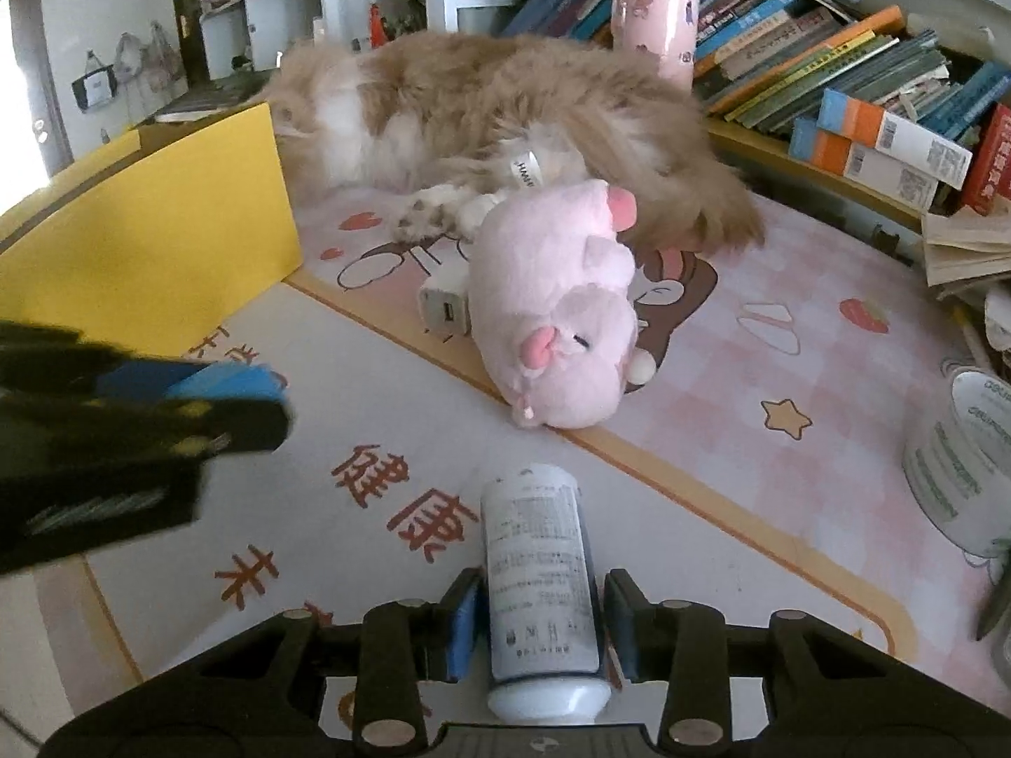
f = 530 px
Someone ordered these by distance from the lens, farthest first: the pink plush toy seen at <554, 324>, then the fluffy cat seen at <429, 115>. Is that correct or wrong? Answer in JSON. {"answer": "wrong"}
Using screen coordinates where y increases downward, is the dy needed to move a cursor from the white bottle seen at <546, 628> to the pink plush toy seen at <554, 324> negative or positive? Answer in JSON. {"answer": "negative"}
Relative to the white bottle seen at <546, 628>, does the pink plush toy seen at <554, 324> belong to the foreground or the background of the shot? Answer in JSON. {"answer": "the background"}
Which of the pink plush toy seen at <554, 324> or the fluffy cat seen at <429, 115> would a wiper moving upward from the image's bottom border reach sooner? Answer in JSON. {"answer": "the pink plush toy"}
